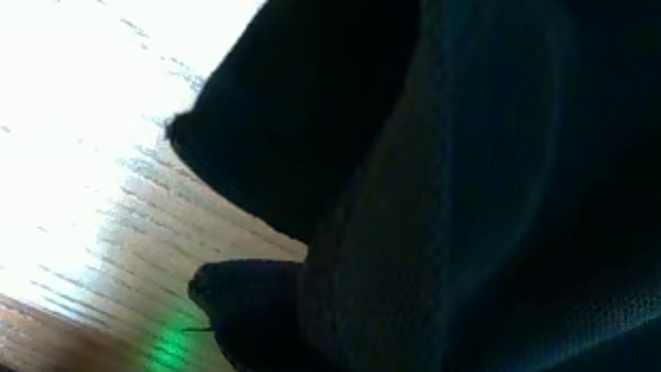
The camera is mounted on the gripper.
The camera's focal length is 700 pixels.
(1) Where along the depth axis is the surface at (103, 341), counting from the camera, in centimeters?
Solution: 20.2 cm
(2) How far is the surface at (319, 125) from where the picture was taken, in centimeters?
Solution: 14.6 cm
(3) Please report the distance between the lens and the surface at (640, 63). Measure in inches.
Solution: 5.5 in
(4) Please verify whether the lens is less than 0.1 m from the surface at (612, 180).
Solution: no
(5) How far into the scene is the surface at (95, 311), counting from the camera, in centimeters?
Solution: 19.5 cm
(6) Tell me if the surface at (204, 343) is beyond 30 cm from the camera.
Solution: no
